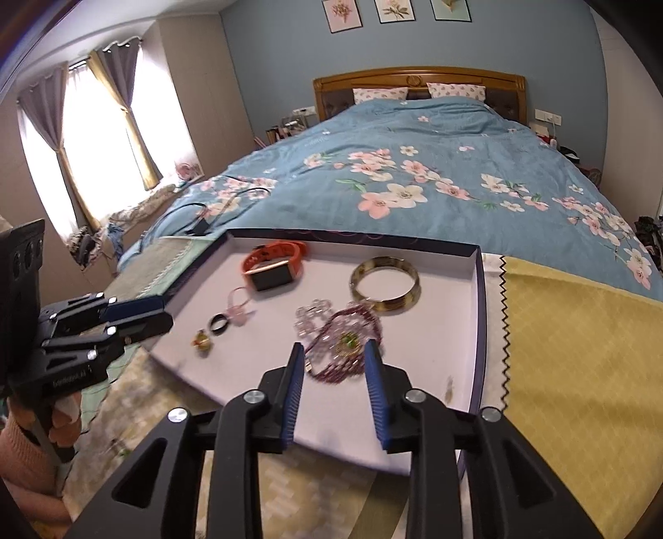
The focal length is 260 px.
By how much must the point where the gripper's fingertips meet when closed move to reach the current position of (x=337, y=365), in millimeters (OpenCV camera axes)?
(2, 19, 45)

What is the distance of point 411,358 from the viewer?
0.171 metres

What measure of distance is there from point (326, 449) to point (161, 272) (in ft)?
1.191

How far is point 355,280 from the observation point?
0.765 feet

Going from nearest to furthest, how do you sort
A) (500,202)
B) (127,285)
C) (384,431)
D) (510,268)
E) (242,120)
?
(384,431)
(510,268)
(127,285)
(500,202)
(242,120)

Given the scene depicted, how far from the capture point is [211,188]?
938 millimetres

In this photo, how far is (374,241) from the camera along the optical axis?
24.2 cm

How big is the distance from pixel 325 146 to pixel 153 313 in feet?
2.976

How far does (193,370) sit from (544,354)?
294 millimetres

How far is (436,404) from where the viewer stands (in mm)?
71

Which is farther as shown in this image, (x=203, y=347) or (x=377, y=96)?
(x=377, y=96)

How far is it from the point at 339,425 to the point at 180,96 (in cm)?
272.6

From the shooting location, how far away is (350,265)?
0.256 m

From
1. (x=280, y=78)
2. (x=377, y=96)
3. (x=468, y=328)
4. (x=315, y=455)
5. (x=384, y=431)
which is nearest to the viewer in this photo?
(x=384, y=431)

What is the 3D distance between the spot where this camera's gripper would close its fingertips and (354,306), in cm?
7.1

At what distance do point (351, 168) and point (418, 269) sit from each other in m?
0.449

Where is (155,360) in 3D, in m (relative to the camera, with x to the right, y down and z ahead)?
(-0.186, 0.077, 0.211)

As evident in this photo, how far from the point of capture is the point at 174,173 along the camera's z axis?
2.083 m

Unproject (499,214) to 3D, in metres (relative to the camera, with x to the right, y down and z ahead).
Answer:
(0.334, -0.145, 0.416)

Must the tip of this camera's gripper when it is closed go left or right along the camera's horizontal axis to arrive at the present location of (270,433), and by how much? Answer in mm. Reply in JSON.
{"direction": "left", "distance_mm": 19}

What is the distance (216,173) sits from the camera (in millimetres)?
2233

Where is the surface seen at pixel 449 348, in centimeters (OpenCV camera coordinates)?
(8.6, 4.5, 17.0)

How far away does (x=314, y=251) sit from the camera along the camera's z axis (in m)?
0.275

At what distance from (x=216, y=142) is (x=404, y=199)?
248.1cm

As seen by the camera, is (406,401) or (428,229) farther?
(428,229)

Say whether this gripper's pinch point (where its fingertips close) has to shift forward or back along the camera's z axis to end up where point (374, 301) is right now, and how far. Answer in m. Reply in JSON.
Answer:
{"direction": "forward", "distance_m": 0.074}

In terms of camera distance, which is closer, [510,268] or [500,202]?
[510,268]
